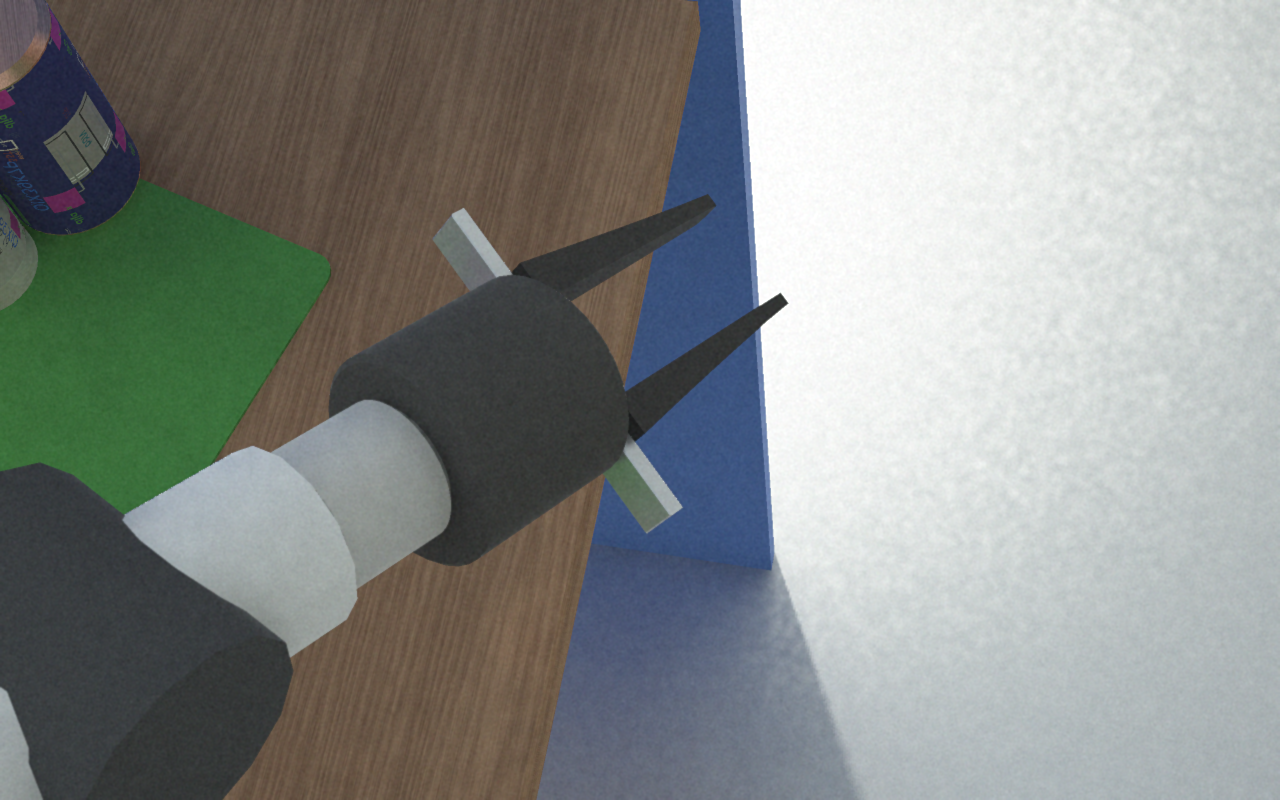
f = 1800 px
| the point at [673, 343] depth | 133.8 centimeters |
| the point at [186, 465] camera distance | 80.9 centimeters |
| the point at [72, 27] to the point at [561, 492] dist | 51.4 centimeters |
